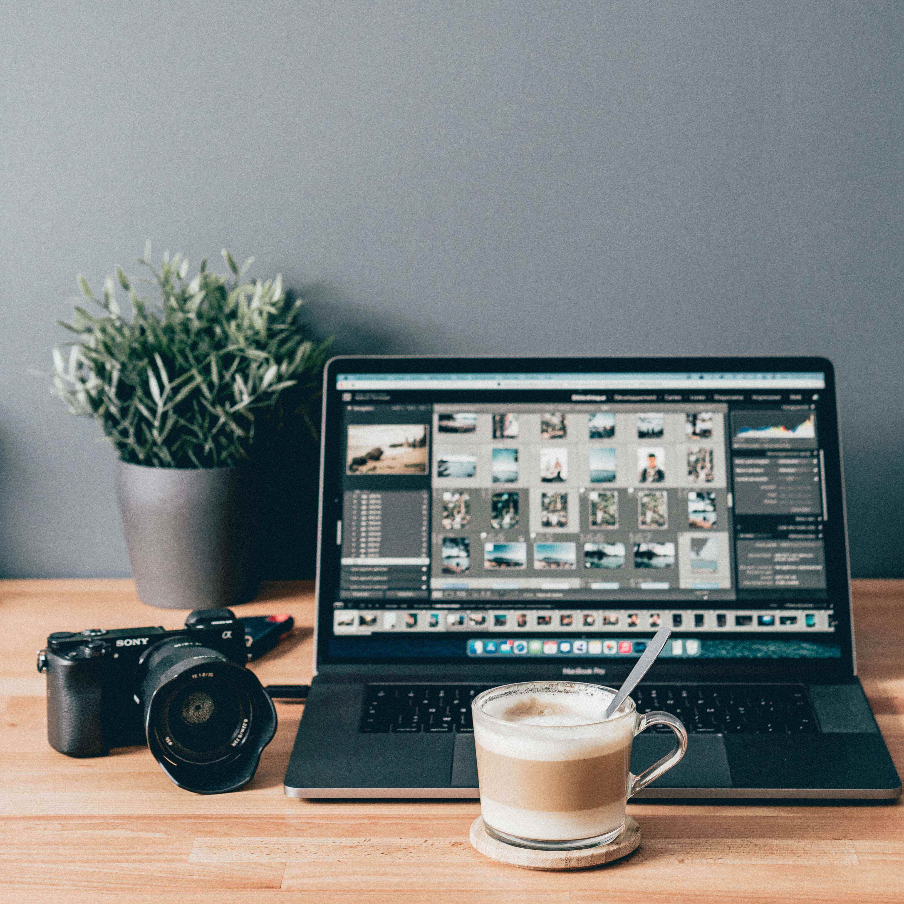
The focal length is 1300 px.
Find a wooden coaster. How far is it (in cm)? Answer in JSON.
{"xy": [556, 856], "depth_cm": 66.3}
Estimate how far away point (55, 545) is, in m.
1.12
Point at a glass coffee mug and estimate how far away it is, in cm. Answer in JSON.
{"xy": [560, 762], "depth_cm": 66.0}
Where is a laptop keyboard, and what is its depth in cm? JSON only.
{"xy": [648, 699], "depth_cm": 81.0}
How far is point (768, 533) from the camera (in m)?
0.88
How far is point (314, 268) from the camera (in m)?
1.08
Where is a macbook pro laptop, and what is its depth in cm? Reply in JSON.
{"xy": [583, 570], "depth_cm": 88.3}
